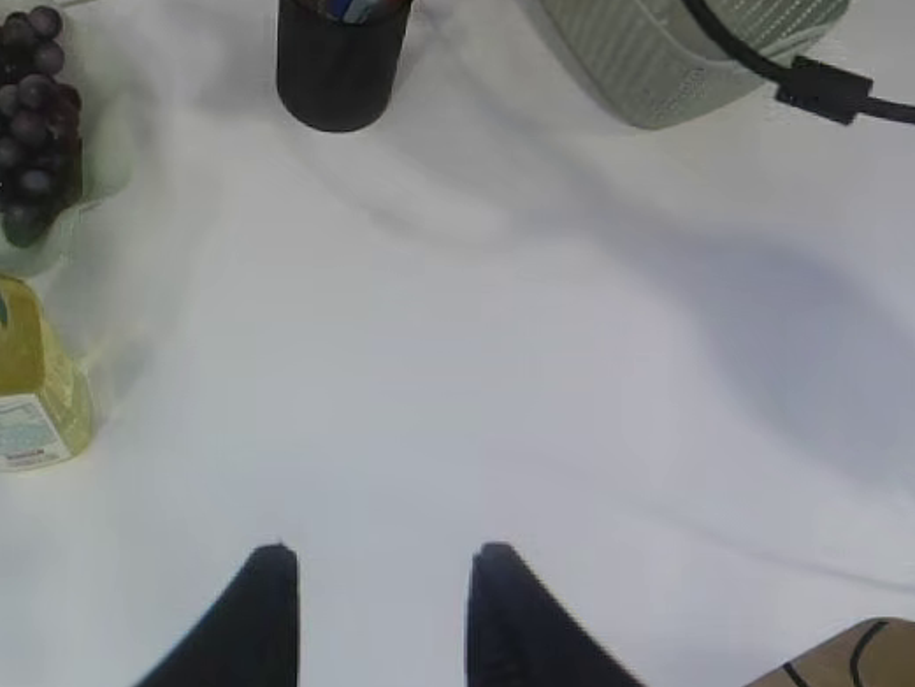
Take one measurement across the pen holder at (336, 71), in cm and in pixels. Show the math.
Physical size ~ 7.6 cm
Edge pixels: (279, 56), (398, 60)
Size in pixels = sqrt((398 - 279)**2 + (60 - 56)**2) = 119 px
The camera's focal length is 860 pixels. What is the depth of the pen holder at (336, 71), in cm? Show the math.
Depth = focal length * physical size / size in pixels = 860 * 7.6 / 119 = 54.9 cm
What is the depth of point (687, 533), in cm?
52.7
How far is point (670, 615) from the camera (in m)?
0.51
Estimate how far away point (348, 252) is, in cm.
56.0
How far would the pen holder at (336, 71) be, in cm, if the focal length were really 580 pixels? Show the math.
Depth = focal length * physical size / size in pixels = 580 * 7.6 / 119 = 37.0 cm
